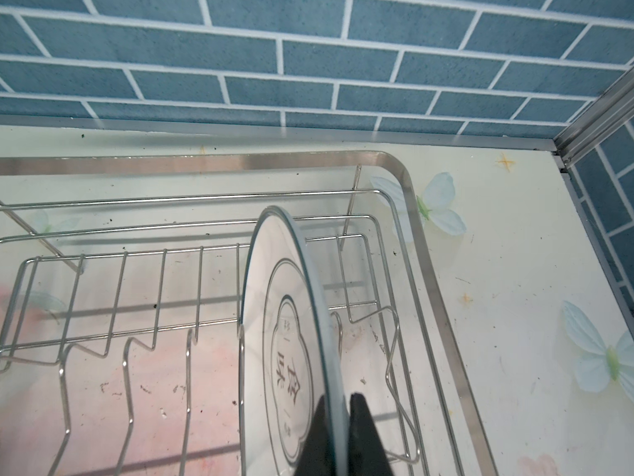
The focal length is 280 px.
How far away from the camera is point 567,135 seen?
394 millimetres

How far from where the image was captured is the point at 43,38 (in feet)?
0.930

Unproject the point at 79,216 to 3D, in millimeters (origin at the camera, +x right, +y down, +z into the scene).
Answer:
(-224, -18, 286)

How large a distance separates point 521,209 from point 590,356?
0.163 metres

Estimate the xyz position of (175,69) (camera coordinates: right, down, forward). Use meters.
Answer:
(-0.145, -0.162, 0.308)

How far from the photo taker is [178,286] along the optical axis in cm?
26.1

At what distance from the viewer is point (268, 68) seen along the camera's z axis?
0.308 m

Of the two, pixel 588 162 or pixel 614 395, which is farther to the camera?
pixel 588 162

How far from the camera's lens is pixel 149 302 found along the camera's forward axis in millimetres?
254

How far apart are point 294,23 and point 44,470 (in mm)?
385

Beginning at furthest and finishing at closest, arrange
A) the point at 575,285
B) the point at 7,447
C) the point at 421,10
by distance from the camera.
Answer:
the point at 575,285
the point at 421,10
the point at 7,447

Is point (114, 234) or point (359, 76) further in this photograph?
point (359, 76)

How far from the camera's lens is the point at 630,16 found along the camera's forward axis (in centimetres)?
26.7

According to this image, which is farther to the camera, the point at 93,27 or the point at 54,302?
the point at 93,27

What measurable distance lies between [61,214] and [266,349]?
25.1 cm

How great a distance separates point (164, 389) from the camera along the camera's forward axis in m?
0.227

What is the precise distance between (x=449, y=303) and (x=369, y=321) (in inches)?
3.41

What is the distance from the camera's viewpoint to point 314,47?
0.951ft

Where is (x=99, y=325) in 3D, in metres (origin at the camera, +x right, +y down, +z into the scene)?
(-0.180, 0.069, 0.246)

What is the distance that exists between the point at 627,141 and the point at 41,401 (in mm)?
668

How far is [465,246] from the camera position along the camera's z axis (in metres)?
0.302

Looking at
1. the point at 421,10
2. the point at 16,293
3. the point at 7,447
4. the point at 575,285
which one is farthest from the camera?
the point at 575,285

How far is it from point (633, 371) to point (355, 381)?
291 millimetres
